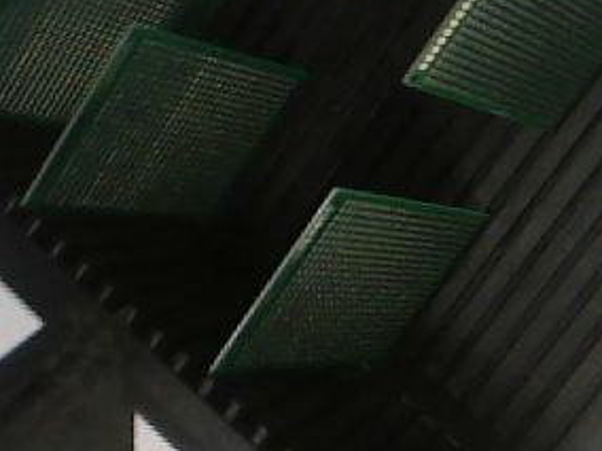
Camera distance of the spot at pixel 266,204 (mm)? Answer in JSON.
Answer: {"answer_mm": 341}
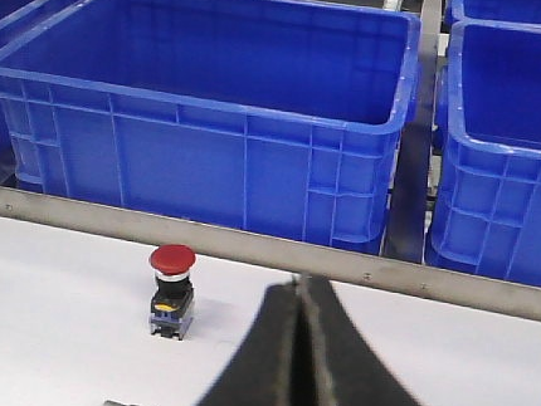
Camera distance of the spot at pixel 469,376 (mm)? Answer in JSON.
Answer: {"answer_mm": 531}
